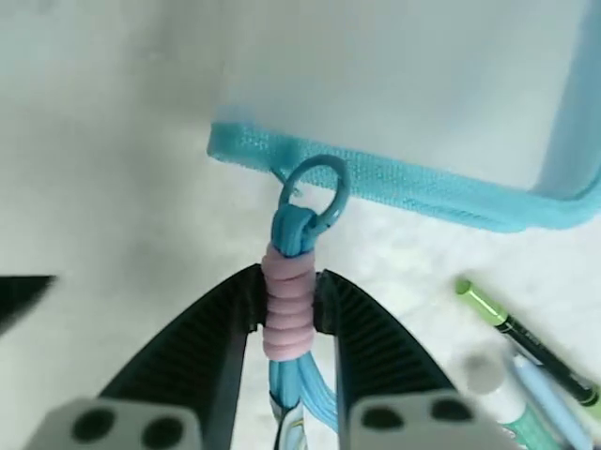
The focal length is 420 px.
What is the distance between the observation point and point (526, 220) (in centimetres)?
18.1

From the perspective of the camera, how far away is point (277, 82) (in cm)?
17.9

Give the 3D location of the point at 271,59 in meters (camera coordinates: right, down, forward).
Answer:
(-0.016, -0.069, 0.177)

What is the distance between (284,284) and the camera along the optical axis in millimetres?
133

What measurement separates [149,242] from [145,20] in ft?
0.307

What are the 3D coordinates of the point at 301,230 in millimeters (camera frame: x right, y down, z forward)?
(-3, 2, 135)

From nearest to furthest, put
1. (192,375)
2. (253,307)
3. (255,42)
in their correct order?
1. (192,375)
2. (253,307)
3. (255,42)

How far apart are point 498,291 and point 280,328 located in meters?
0.128

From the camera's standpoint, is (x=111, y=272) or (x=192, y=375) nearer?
(x=192, y=375)

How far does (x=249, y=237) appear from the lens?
7.73 inches

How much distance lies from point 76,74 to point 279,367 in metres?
0.143

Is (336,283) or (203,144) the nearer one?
(336,283)

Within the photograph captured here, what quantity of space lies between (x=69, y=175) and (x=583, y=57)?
22.9 cm

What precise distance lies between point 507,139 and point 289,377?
14.0 cm

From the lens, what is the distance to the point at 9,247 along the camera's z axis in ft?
0.629

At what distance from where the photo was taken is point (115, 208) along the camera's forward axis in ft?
0.622

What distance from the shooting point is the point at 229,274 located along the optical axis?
0.201 metres

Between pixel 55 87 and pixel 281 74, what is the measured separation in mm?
93

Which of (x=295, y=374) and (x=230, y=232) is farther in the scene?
(x=230, y=232)

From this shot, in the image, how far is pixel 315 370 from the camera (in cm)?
14.8

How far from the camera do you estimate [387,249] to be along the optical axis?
0.202 metres

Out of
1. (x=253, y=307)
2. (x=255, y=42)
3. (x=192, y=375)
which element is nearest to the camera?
(x=192, y=375)

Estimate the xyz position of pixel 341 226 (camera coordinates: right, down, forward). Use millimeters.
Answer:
(14, 0, 197)
